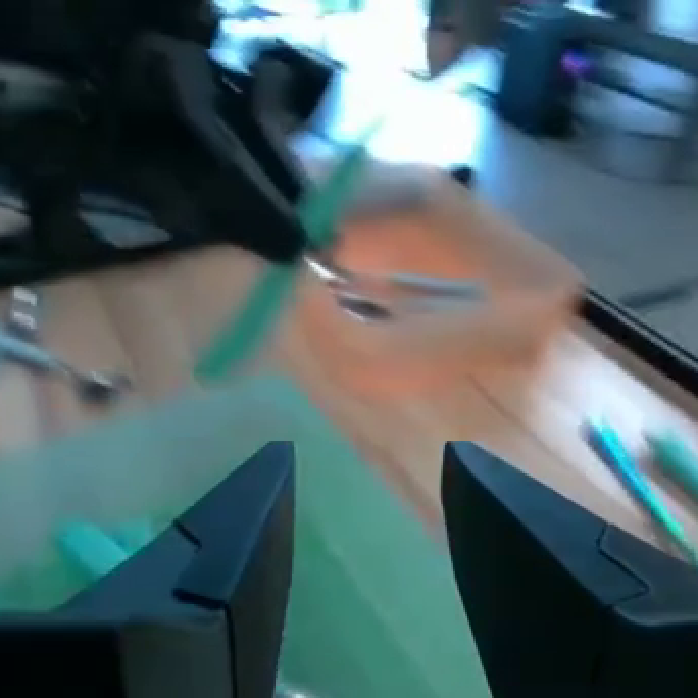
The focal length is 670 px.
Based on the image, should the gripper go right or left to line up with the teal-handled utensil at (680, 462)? Right.
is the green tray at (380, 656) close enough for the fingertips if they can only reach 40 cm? Yes.
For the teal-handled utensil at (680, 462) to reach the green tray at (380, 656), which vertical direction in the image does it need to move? Down.
